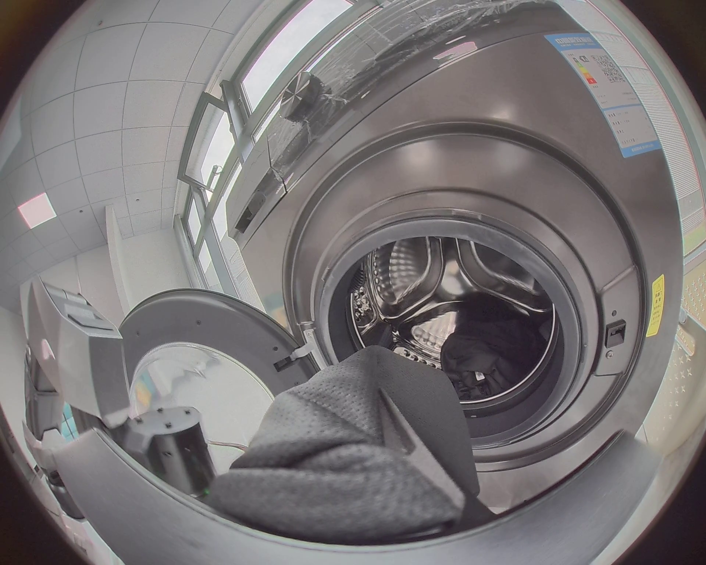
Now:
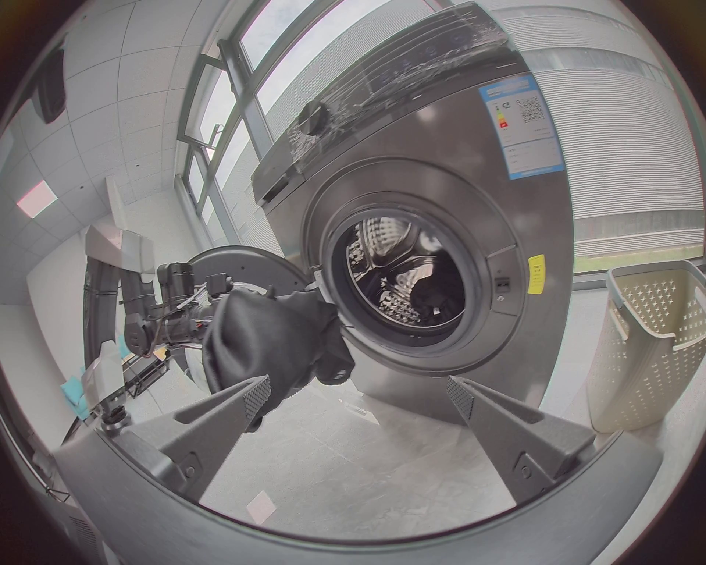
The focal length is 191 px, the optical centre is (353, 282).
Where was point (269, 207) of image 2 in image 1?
[244, 239]
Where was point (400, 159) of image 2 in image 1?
[450, 129]
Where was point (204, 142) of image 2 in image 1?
[203, 184]
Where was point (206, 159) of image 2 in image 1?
[204, 201]
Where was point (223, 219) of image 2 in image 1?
[218, 265]
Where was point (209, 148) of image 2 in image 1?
[207, 190]
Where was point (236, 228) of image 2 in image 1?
[233, 277]
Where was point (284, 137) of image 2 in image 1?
[263, 138]
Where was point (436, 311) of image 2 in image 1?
[479, 377]
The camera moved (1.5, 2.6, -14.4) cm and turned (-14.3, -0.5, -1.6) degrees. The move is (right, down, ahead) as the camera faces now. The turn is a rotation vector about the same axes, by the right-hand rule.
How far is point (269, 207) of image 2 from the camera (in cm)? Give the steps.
Same point in image 1: (244, 239)
Lens distortion: too large to triangulate
Depth ≈ 43.6 cm
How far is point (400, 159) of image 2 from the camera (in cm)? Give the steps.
Same point in image 1: (450, 129)
Lens distortion: too large to triangulate
Depth ≈ 22.1 cm
